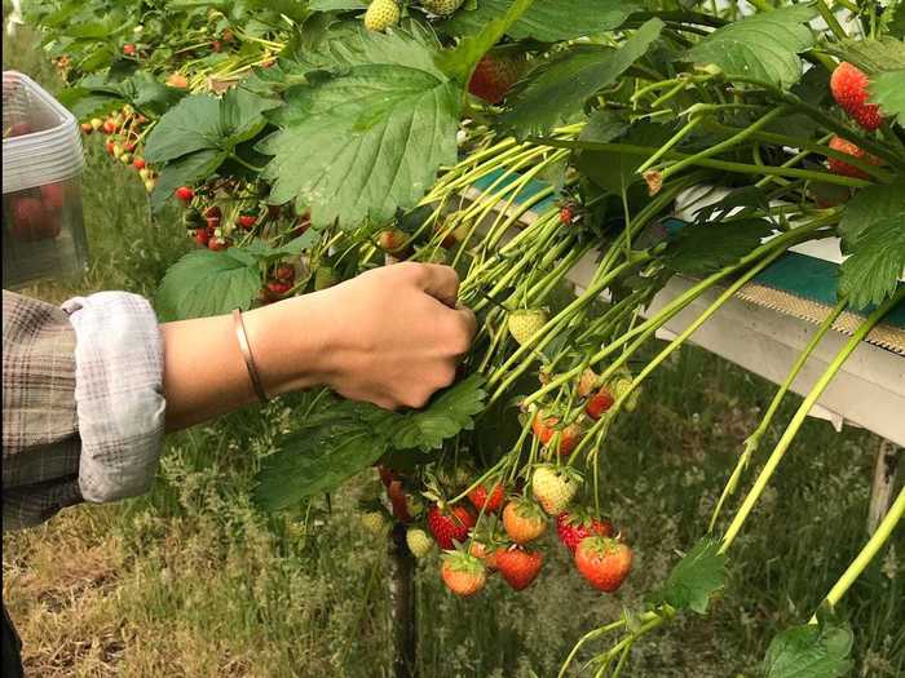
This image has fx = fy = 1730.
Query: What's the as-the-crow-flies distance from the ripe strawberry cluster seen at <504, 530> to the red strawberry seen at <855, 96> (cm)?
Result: 35.2 cm
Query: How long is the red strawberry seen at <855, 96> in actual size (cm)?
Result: 4.3 cm
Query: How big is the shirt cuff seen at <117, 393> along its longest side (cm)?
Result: 12.6 cm
